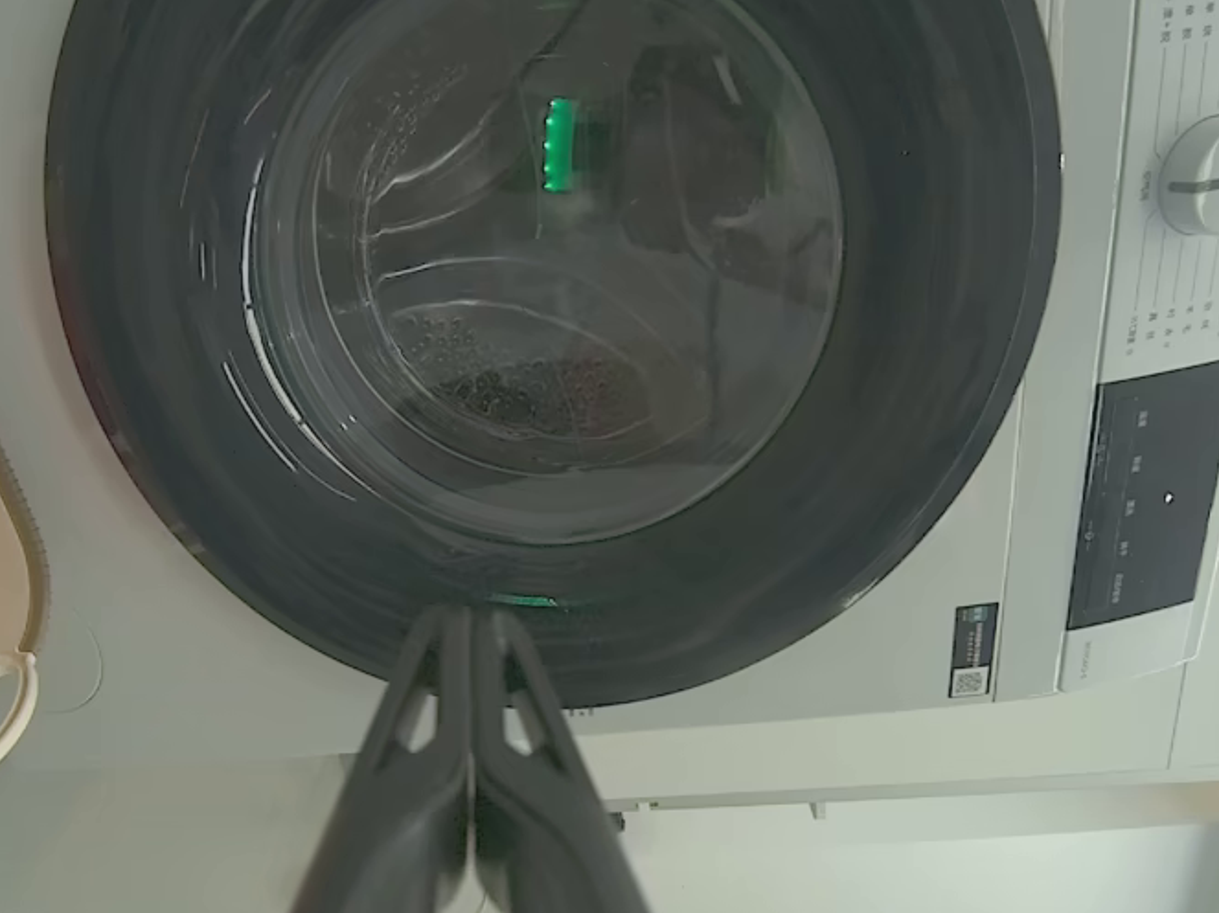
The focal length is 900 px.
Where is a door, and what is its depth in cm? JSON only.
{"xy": [537, 263], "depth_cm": 48.3}
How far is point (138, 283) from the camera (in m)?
0.445
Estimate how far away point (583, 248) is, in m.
0.476
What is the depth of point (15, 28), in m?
0.418
